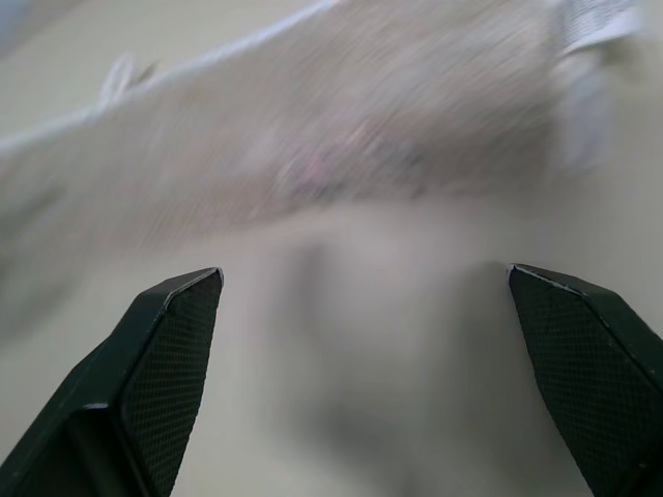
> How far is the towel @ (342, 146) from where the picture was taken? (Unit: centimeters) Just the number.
13.3
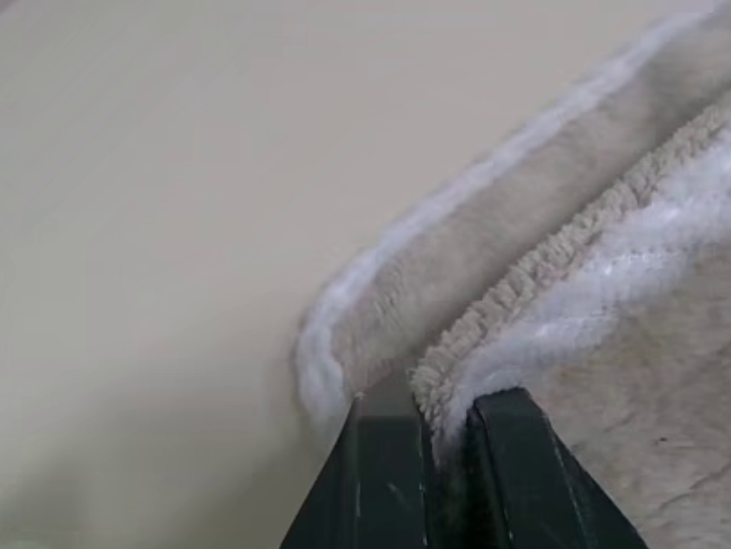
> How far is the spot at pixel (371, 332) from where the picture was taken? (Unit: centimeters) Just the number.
11.6
